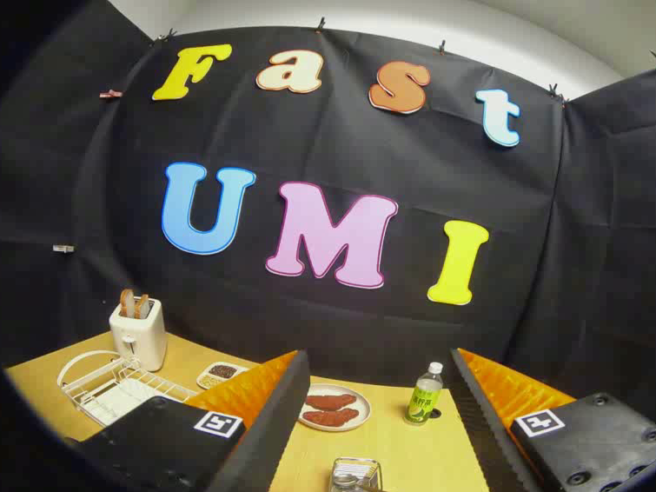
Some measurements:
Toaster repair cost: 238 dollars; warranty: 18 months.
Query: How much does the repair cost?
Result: The repair costs 238 dollars.
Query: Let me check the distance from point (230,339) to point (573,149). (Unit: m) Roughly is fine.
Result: Around 1.47 meters, point to point.
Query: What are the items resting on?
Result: They are resting on a light wooden tabletop.
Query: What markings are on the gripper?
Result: Each side of the gripper has a black-and-white square marker on it.
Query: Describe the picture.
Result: A gripper with orange and black fingers faces a table holding a toaster with bread, a white rack, a plate of food and a green-labelled bottle, with colourful letters on a black cloth behind.
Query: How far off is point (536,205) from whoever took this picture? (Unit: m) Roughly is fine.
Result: Close to 0.80 meters.
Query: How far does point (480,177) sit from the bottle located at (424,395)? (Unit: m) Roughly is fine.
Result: Around 0.75 meters, point to point.
